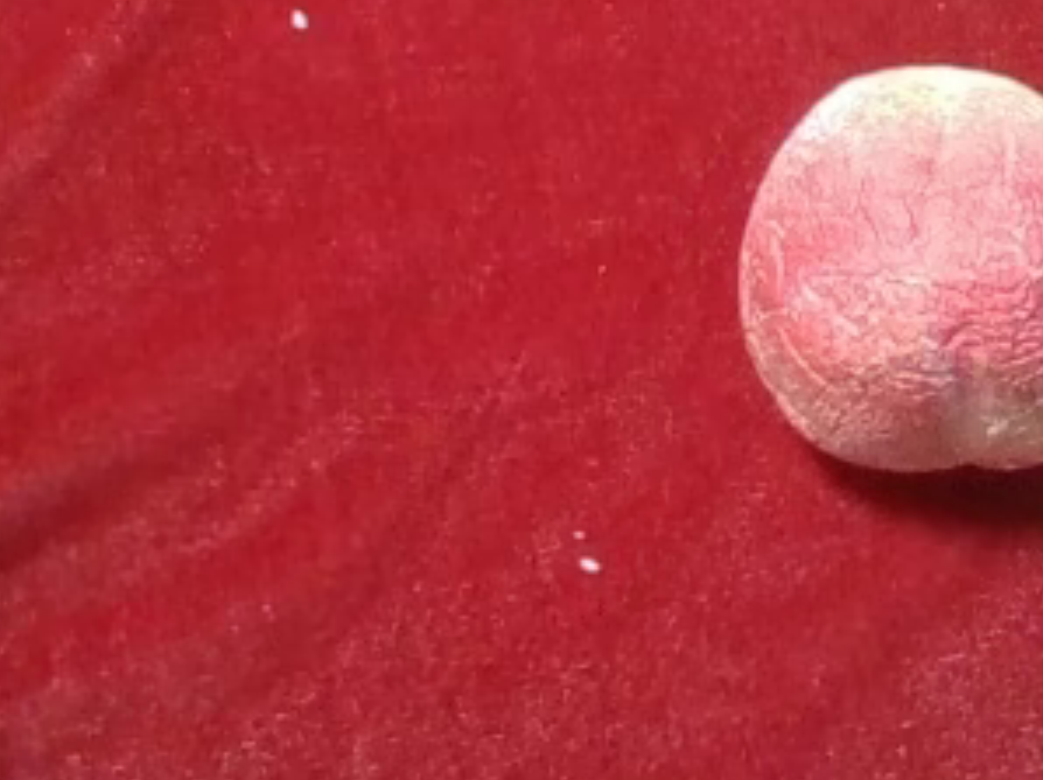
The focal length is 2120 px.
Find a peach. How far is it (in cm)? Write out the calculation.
Position in the image: (946, 246)
Edges: (941, 68), (941, 466)
Span in pixels = 466 - 68 = 398 px
Physical span: about 6.6 cm
Depth = focal length * physical span / span in pixels = 2120 * 6.6 / 398 = 35.2 cm
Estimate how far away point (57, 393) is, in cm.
39.1
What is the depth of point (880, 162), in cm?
34.1
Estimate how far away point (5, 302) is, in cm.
40.2
